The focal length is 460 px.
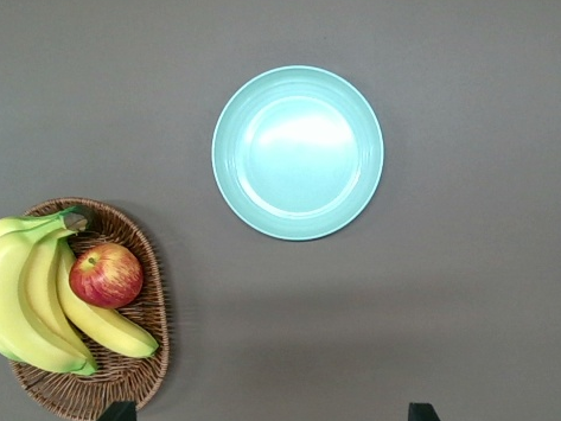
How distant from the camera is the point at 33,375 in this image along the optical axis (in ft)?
1.895

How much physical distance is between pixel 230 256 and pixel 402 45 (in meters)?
0.322

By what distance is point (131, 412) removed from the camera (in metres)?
0.145

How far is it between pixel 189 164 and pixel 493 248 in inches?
15.04

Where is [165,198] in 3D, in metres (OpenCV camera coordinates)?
(-0.140, -0.014, 0.572)

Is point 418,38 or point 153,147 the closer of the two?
point 418,38

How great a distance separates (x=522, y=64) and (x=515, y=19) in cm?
5.1

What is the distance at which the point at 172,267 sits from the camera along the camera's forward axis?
0.576 m

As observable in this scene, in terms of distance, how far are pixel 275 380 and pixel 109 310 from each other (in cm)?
22.0

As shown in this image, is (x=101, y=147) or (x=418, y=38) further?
(x=101, y=147)

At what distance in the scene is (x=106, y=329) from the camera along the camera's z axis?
1.761 feet

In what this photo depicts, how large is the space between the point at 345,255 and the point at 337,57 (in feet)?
0.768

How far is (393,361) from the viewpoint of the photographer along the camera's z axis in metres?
0.556

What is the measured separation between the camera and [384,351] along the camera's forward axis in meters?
0.556

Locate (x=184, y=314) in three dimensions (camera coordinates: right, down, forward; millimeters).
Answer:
(-121, 132, 578)

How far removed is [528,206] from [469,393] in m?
0.241

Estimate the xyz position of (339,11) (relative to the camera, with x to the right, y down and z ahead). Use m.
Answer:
(0.069, -0.230, 0.543)

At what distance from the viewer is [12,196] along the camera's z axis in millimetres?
591

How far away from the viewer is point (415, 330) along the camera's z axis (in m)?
0.551

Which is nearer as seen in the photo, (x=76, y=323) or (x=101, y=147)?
(x=76, y=323)

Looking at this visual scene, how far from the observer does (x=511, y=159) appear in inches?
20.95
